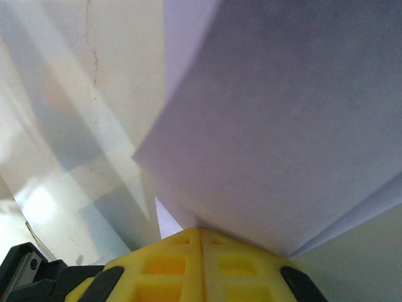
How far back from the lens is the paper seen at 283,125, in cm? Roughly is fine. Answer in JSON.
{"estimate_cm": 5}
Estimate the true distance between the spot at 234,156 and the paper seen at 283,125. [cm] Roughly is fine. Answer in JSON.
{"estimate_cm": 2}
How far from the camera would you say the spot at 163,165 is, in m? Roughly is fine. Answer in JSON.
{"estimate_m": 0.09}
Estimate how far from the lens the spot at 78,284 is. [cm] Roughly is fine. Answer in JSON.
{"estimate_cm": 12}
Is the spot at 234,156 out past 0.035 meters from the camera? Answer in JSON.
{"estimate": true}
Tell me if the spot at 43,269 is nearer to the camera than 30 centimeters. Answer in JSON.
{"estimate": true}
